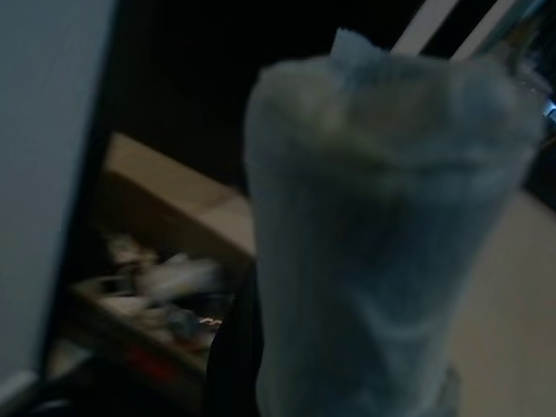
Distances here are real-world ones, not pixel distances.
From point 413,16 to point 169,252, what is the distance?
691 millimetres

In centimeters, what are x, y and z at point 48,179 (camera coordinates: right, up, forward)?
(-19.5, 2.5, 36.1)

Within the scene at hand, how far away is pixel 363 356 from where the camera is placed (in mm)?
77

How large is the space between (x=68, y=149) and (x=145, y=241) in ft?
1.792

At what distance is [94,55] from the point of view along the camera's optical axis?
303 mm

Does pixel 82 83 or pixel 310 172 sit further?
pixel 82 83

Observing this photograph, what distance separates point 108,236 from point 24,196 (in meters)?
0.543

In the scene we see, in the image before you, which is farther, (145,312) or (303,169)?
(145,312)

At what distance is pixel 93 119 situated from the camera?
13.50 inches

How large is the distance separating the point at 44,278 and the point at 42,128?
0.701 feet

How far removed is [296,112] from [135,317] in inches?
28.98

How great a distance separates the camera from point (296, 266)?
0.086 meters

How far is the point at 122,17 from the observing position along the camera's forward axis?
295mm

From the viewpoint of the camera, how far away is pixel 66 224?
41.5 cm

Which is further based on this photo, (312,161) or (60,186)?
(60,186)

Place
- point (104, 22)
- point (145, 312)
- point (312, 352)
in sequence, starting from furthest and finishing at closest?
point (145, 312) → point (104, 22) → point (312, 352)

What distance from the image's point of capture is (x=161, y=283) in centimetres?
78.1

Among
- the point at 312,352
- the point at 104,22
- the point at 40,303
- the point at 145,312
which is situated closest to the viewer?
the point at 312,352

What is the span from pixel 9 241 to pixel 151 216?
18.22 inches

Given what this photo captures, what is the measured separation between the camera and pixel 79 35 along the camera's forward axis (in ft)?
0.933

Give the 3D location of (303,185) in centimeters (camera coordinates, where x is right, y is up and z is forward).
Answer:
(0.5, 0.5, 9.4)

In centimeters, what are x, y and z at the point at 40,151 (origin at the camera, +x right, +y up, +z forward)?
(-18.6, 4.5, 33.3)

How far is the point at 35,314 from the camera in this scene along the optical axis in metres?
0.503
